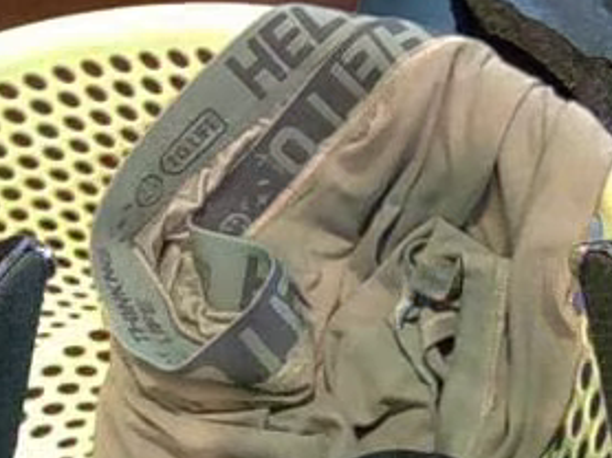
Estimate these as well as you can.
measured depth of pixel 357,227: 38 centimetres
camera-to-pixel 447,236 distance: 35 centimetres
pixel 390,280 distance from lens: 36 centimetres
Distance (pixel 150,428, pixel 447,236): 13 centimetres
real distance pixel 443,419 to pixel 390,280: 6 centimetres
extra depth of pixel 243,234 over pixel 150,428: 7 centimetres
